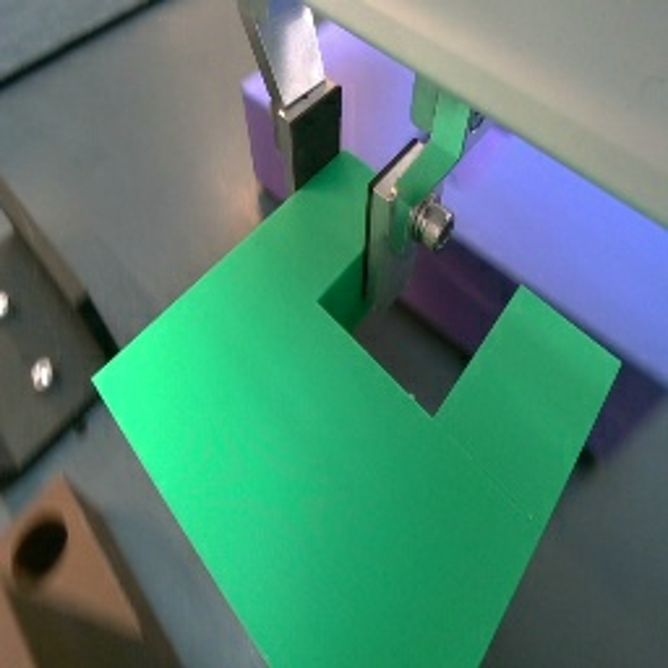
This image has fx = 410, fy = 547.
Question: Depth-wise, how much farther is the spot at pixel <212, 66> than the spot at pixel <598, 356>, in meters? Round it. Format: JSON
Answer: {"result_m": 0.24}

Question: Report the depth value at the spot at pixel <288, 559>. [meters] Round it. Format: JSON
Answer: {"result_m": 0.09}

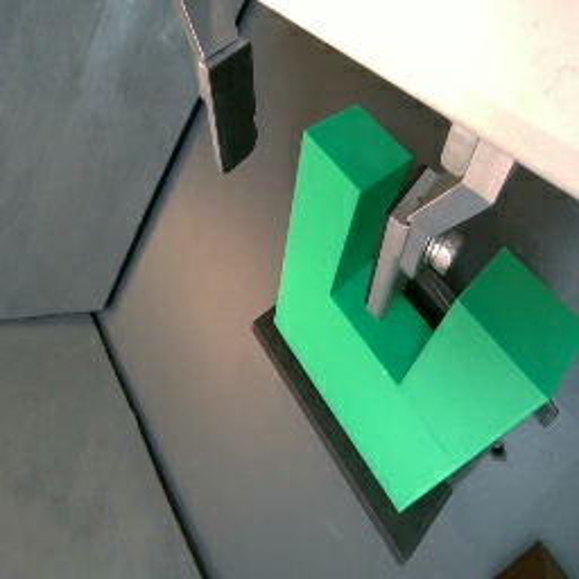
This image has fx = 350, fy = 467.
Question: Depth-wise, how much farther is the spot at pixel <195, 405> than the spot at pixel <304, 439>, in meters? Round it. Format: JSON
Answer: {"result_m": 0.05}

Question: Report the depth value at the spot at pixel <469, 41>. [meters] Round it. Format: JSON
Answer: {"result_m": 0.06}

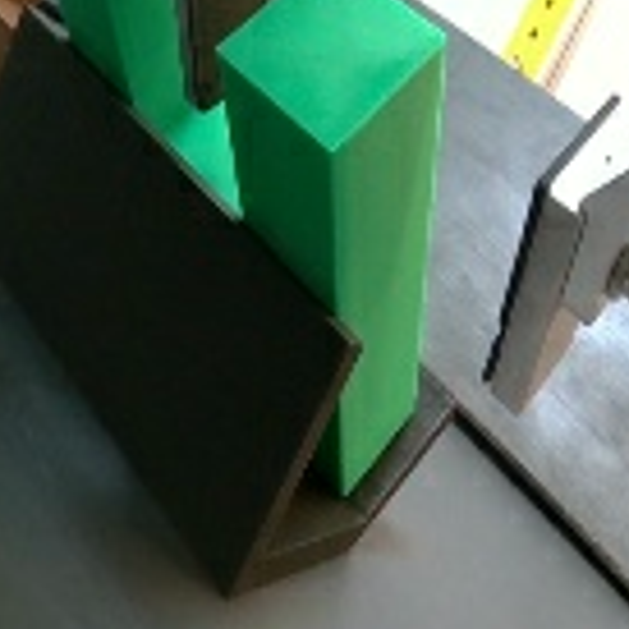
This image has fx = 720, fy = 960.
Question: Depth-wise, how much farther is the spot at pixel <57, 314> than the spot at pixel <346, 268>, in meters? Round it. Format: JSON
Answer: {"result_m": 0.04}

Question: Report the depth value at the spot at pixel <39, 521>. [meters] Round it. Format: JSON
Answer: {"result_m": 0.13}

